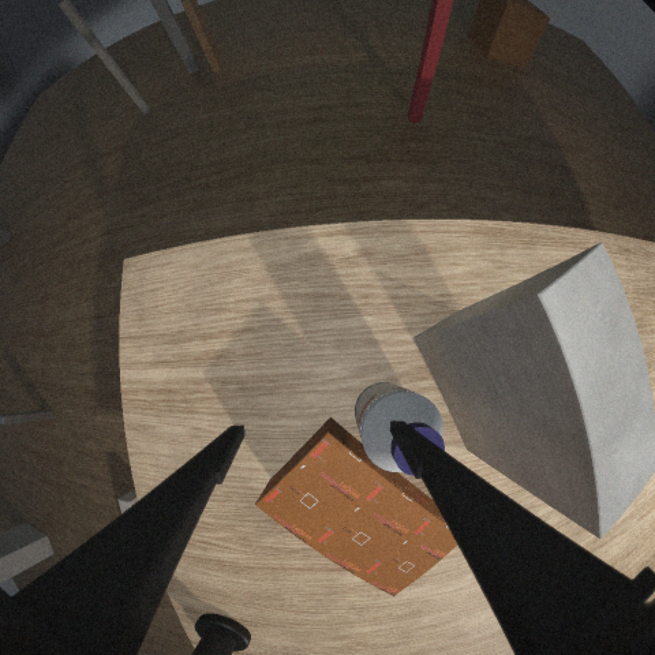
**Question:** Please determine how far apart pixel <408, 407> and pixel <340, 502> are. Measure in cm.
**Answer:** approximately 11.4 cm

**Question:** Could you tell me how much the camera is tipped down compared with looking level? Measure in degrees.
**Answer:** approximately 83°

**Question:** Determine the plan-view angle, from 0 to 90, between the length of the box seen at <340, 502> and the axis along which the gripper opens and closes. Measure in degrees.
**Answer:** approximately 43°

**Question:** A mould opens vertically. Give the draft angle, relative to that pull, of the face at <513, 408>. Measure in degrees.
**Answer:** approximately 0°

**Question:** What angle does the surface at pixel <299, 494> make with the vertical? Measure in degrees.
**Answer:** approximately 90°

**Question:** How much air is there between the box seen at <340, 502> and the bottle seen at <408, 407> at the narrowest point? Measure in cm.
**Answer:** approximately 1.1 cm

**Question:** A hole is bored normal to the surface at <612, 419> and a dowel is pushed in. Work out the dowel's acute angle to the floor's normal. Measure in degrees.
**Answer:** approximately 0°

